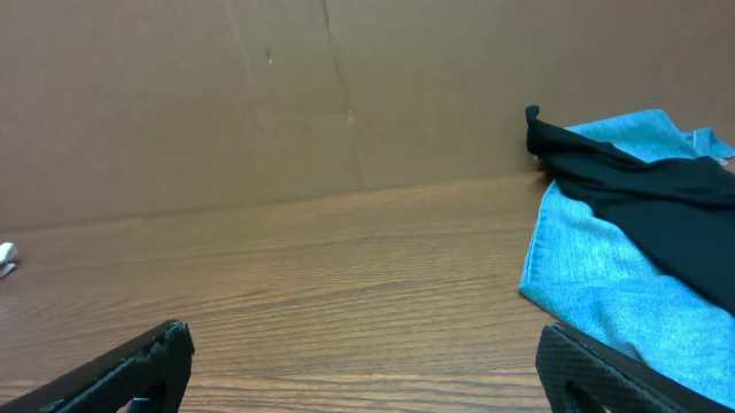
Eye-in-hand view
### Side of the jeans seen at (586, 270) with respect to the end effector: left or right?
Right.

### How much farther forward along the tool axis is the jeans seen at (586, 270) than the fingertips?
About 22.9 cm.

